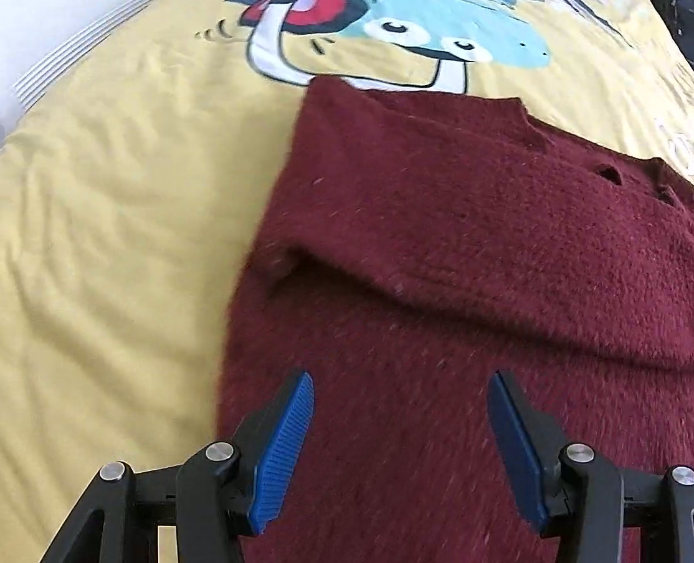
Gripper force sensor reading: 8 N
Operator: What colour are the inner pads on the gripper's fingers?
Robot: The inner pads are blue.
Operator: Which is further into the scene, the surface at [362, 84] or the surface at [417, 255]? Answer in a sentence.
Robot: The surface at [362, 84], it's more distant.
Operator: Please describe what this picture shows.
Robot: The picture shows a partly folded maroon fabric item, possibly a garment, lying on a yellow cloth with cartoon designs, with two gripper fingers in the foreground.
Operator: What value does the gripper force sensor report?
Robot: 8 N
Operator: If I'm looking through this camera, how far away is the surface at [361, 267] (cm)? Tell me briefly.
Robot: Roughly 19.0 centimetres from the viewpoint.
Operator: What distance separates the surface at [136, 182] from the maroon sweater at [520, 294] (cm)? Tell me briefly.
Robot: ~27.9 centimetres
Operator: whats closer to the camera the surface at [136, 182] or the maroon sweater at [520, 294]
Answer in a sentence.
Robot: That's the maroon sweater at [520, 294].
